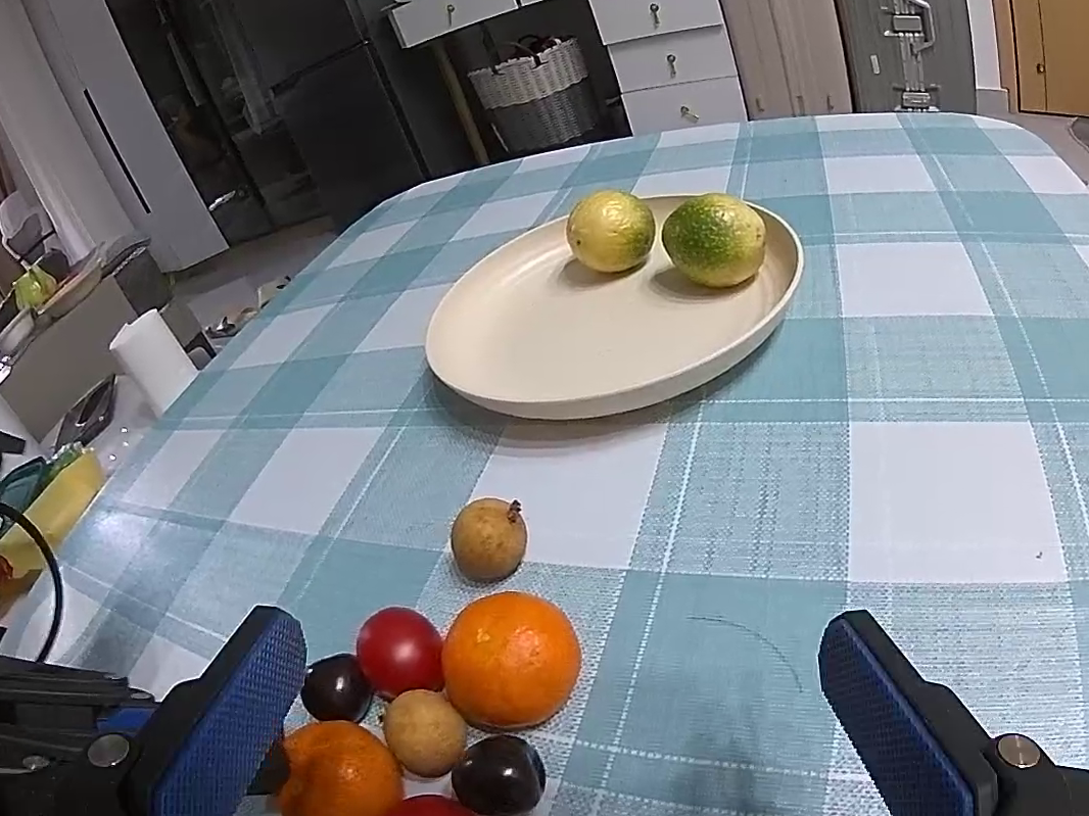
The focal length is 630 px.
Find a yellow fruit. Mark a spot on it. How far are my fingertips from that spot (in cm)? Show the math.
Where the fingertips would meet: at (568, 616), depth ≈ 12.9 cm
Yellow fruit: at (490, 532), depth ≈ 22.1 cm
Ahead = object depth - fingertip depth = 22.1 - 12.9 = 9.2 cm
Right of the fingertips ≈ -2.7 cm
Down from the fingertips ≈ -0.5 cm
Total distance = sqrt(ahead^2 + right^2 + down^2) = sqrt(9.2^2 + (-2.7)^2 + (-0.5)^2) = 9.6 cm
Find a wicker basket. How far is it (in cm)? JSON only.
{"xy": [535, 99], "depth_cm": 190.3}
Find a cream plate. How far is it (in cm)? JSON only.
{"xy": [535, 334], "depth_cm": 34.7}
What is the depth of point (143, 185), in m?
2.691
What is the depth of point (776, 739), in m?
0.157
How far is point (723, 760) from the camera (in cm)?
15.8
